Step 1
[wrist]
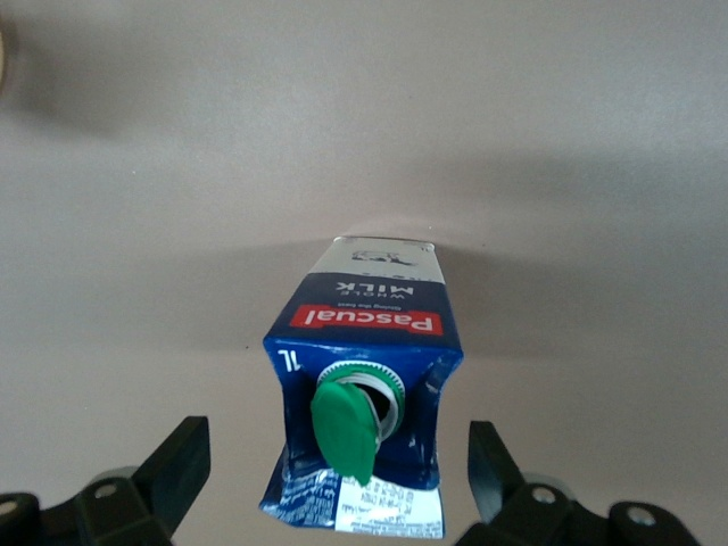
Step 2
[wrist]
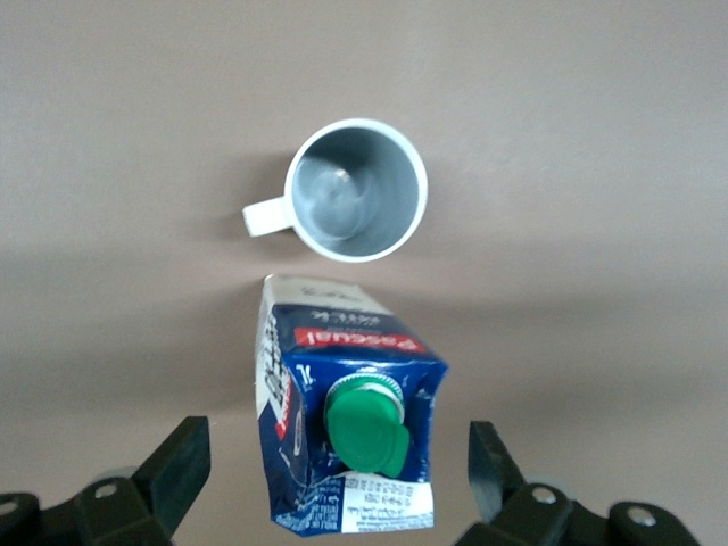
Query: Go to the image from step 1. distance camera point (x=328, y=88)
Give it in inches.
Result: 12.0 in
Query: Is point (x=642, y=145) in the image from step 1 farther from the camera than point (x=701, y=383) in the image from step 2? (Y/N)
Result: N
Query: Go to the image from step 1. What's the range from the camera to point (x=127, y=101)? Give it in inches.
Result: 12.4 in
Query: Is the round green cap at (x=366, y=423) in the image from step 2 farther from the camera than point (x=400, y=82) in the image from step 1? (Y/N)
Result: N
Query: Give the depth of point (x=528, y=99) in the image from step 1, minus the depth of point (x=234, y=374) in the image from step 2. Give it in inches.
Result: -2.1 in
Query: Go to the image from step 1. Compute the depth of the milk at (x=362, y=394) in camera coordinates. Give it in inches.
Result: 5.5 in
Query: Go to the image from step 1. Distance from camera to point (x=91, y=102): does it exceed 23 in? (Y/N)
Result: N
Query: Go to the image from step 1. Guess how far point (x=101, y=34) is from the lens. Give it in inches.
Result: 12.0 in
